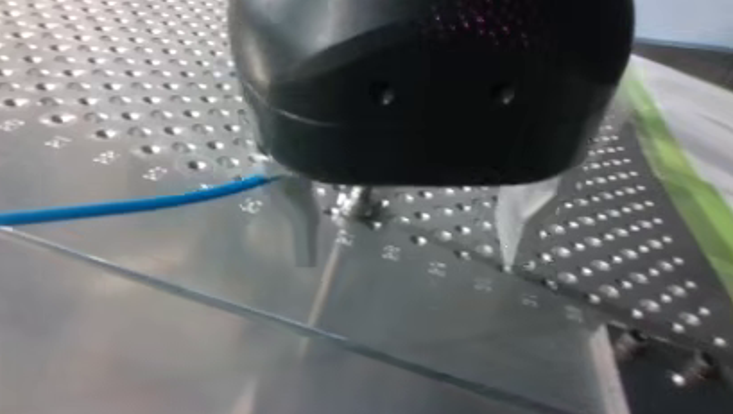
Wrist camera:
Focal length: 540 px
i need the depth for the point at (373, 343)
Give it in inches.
about 7.0 in
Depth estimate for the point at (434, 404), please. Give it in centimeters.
about 16.5 cm
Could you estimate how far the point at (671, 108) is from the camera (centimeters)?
about 56.5 cm
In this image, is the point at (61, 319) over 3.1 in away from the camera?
yes
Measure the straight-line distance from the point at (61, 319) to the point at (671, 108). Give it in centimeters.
about 58.9 cm
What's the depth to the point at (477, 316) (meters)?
about 0.205 m
